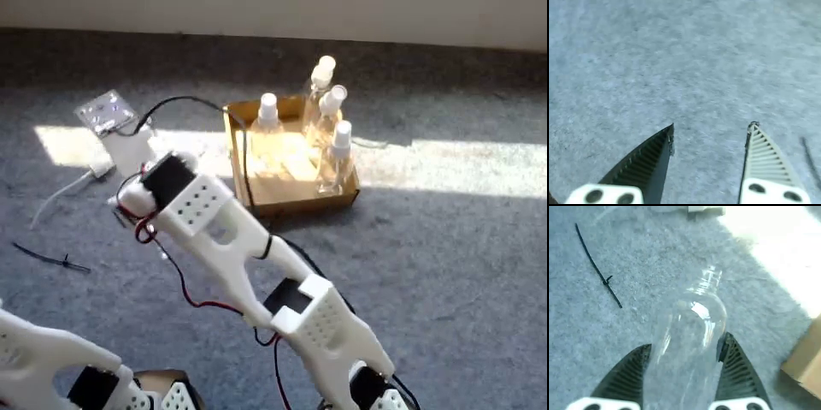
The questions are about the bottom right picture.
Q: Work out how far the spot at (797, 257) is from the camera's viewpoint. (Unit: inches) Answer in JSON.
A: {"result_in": 8.2}
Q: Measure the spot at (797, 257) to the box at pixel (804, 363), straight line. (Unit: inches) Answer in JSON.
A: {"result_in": 4.4}
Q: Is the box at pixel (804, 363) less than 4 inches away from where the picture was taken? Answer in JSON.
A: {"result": false}
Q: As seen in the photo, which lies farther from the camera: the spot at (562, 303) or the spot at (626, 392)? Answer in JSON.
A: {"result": "spot at (562, 303)"}
